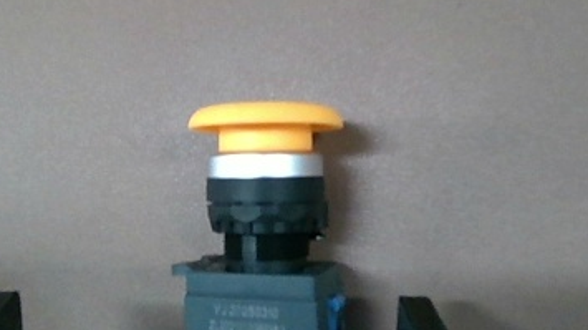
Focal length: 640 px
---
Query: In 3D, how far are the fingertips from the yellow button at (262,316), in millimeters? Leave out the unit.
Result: 24
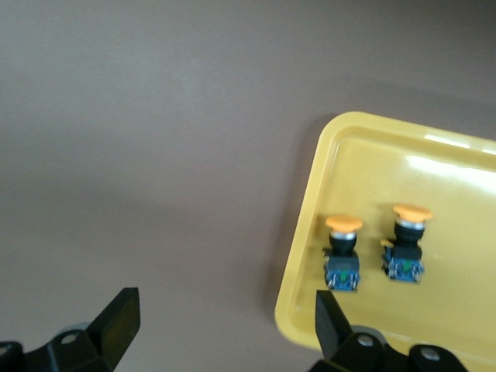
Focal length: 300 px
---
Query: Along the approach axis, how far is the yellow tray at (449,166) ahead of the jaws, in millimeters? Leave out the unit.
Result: 170
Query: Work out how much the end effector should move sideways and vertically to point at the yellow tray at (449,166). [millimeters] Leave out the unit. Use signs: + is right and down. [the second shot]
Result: [233, -63]
